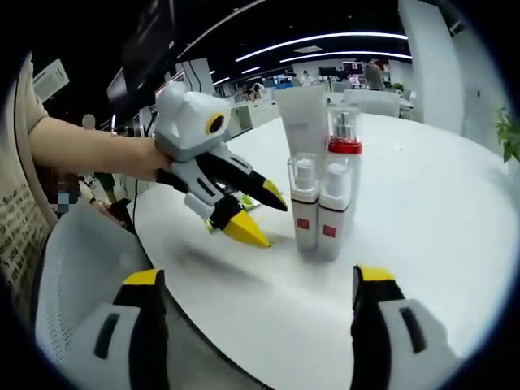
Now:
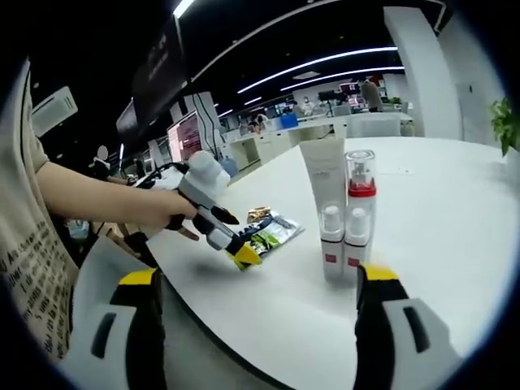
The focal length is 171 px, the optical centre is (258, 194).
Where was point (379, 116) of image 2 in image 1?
[378, 95]
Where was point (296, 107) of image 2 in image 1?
[295, 79]
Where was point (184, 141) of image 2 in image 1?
hidden
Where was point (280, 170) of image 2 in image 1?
[268, 134]
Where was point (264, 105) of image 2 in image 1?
[262, 75]
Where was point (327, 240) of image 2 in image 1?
[298, 201]
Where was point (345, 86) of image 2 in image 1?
[348, 64]
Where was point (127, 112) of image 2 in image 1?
[117, 80]
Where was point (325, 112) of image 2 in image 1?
[324, 87]
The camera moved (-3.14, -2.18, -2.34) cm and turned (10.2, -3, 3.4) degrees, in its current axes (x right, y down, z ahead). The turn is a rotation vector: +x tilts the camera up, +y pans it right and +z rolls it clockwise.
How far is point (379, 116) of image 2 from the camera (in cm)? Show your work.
Match in image 1: (378, 95)
Lens distortion: too large to triangulate
Estimated depth ~ 87.7 cm
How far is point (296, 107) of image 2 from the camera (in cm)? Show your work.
Match in image 1: (295, 79)
Lens distortion: too large to triangulate
Estimated depth ~ 469.0 cm
